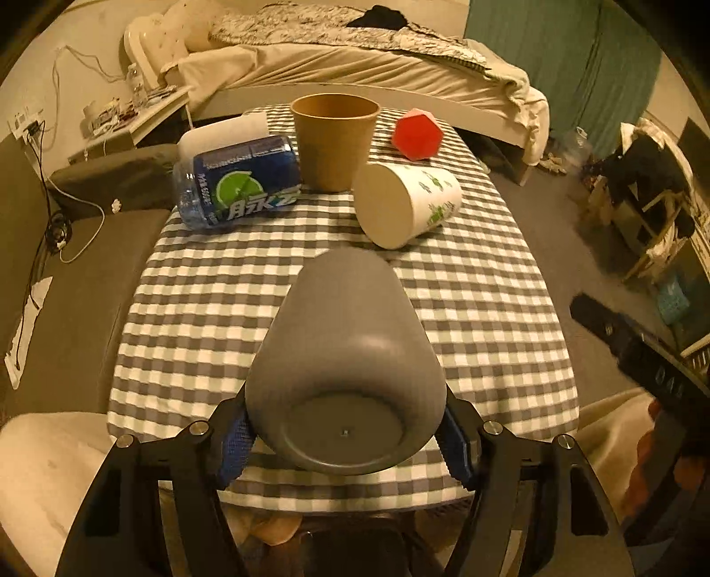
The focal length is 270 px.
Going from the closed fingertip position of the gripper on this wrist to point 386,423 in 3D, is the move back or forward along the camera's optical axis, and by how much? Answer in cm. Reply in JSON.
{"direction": "back", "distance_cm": 5.1}

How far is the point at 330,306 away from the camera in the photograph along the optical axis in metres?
0.087

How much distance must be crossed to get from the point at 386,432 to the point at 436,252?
0.189 meters

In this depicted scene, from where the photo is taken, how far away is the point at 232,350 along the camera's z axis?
17.4 centimetres

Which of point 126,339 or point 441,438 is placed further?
point 126,339

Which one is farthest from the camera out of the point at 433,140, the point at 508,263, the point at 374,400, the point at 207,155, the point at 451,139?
the point at 451,139

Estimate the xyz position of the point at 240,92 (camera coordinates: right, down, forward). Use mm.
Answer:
(-459, -939, 872)

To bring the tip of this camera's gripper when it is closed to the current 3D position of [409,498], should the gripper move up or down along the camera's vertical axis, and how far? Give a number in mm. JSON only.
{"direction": "down", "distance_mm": 83}

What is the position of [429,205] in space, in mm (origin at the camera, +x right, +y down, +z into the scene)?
(65, -75, 192)

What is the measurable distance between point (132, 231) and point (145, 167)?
16.1 centimetres

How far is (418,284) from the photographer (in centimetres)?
21.3

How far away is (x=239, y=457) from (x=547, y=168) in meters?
2.392

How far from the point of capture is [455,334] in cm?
19.2

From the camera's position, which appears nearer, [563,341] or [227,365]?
[227,365]

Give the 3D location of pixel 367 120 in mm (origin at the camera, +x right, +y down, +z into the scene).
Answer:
(20, -160, 199)

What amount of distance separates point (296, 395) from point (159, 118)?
1152 mm

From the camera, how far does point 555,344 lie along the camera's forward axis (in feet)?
0.628

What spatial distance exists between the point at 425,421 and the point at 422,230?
0.538 ft

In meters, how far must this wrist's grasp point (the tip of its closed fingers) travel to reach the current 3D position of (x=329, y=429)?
0.051

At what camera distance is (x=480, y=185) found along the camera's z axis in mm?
302

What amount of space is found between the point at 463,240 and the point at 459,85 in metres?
1.177

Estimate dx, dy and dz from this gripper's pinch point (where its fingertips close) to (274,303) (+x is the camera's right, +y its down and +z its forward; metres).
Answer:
(-0.051, -0.035, 0.065)

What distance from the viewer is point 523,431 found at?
0.154 m

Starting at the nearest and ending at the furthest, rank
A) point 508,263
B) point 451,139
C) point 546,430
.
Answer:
point 546,430 < point 508,263 < point 451,139

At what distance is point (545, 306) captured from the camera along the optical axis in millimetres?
212

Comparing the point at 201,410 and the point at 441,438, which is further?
the point at 201,410

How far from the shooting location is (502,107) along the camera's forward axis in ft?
2.927
